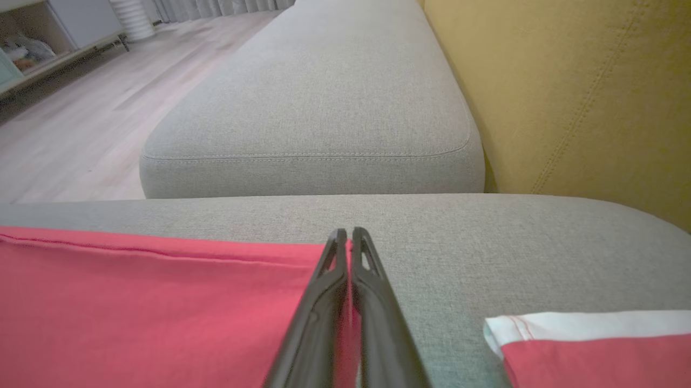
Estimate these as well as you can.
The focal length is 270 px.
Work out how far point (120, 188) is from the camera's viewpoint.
~0.896 m
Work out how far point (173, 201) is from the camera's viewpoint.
~0.280 m
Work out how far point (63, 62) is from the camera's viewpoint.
~1.751 m
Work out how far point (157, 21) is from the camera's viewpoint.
~2.909 m
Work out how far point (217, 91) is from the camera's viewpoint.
~0.466 m
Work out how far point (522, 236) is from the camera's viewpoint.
~0.209 m
